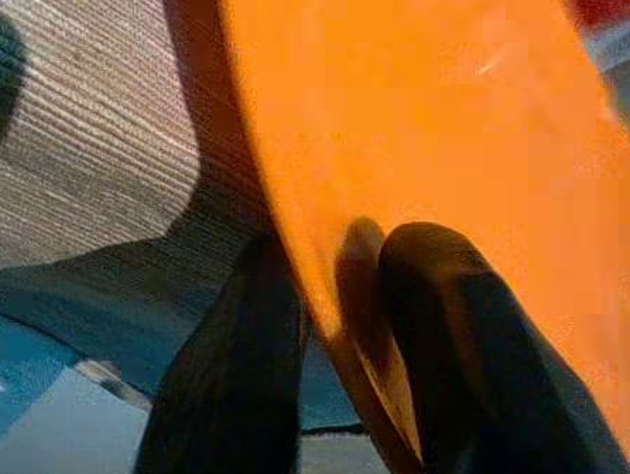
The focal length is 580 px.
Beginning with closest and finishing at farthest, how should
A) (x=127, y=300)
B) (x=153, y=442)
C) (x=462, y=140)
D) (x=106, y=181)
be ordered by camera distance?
(x=153, y=442) → (x=106, y=181) → (x=127, y=300) → (x=462, y=140)

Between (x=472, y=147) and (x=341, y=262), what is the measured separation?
0.083 meters

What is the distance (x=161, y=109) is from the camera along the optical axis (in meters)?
0.086

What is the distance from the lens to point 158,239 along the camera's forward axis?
0.099 meters

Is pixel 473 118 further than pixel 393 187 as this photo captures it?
Yes

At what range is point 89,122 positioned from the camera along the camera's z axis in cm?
8.1

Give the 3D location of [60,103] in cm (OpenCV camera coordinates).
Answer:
(-3.6, -1.9, 7.9)

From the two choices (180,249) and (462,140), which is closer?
(180,249)

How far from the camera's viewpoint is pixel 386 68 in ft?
0.433

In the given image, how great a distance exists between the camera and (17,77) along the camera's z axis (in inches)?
2.95

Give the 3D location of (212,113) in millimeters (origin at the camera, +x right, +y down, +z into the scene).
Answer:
(-17, -20, 92)

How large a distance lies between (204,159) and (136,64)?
0.018 m

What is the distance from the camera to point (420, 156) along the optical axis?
0.448 feet

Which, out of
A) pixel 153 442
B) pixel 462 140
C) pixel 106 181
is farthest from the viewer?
pixel 462 140

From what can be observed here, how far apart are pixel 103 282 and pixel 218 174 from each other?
34 millimetres

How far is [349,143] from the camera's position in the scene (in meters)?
0.113

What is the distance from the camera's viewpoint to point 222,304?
71 millimetres

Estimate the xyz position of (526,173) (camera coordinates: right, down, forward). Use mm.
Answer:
(65, -20, 177)

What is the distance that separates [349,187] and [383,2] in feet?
0.183

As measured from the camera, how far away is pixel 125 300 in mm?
115

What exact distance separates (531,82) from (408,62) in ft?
0.258

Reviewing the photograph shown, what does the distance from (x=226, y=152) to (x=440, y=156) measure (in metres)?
0.068
